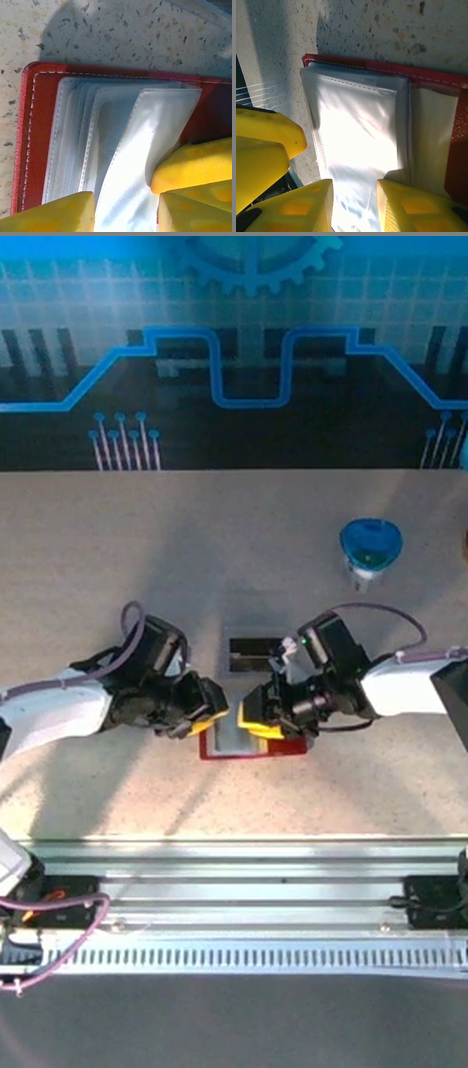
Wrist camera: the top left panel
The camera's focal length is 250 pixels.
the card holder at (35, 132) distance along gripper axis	11 mm
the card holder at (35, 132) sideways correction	Left: 33 mm
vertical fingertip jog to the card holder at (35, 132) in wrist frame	Up: 24 mm
